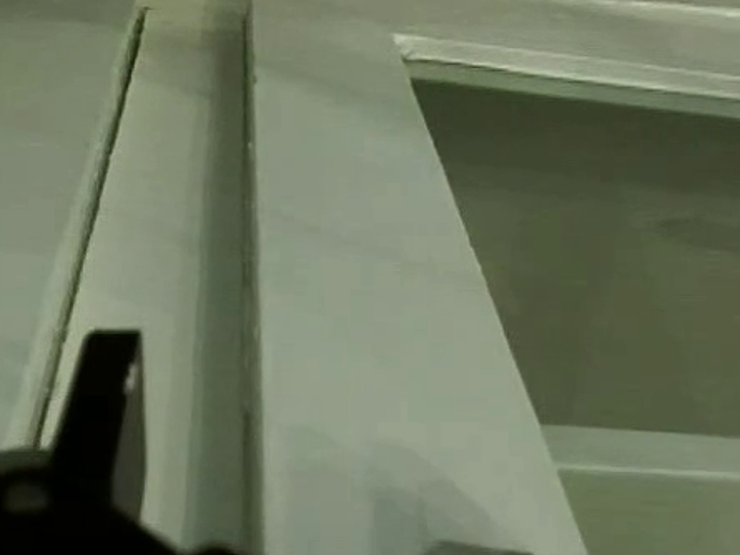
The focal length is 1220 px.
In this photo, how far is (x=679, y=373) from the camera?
666mm

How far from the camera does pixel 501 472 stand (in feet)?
0.81

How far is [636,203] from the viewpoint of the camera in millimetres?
607

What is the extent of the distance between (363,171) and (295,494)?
0.16 meters

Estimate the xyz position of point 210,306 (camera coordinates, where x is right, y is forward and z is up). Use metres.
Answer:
(-0.043, 0.324, -0.008)

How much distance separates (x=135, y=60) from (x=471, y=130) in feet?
0.56

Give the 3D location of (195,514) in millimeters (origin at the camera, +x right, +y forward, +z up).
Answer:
(-36, 247, -48)

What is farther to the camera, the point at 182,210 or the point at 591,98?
the point at 591,98

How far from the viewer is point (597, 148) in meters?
0.59

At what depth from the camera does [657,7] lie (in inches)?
24.29

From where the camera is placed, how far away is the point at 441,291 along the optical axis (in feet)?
1.02

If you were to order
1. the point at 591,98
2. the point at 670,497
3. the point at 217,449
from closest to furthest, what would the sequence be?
the point at 217,449
the point at 670,497
the point at 591,98

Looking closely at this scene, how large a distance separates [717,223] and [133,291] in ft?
1.24

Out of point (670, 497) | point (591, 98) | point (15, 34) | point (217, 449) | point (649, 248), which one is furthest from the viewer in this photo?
point (649, 248)

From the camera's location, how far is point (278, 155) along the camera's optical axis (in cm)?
36.6

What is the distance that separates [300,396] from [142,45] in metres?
0.28

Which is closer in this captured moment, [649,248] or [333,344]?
[333,344]

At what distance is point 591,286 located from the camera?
63.2 centimetres

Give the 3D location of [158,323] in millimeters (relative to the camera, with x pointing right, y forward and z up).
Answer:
(-55, 311, -12)

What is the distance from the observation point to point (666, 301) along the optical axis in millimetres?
641

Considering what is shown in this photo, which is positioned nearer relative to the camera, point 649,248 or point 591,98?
point 591,98

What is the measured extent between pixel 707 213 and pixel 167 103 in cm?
29.5

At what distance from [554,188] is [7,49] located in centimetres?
27.8
